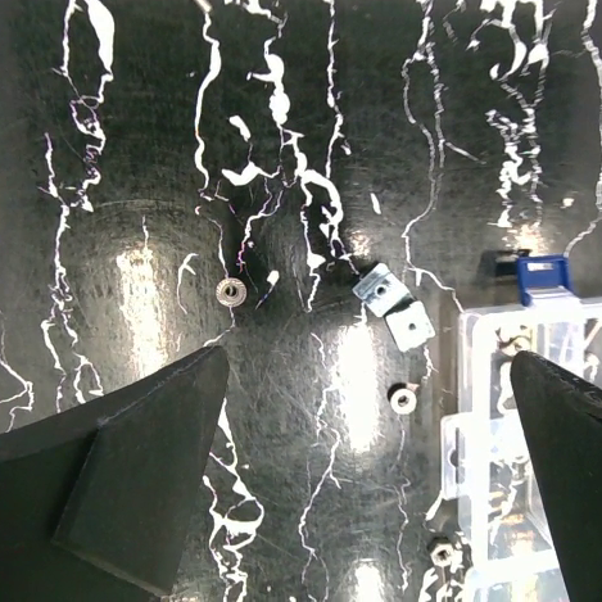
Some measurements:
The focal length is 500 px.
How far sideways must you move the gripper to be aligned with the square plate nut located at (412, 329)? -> 2.0 cm right.
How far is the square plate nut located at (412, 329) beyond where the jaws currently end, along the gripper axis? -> 6.6 cm.
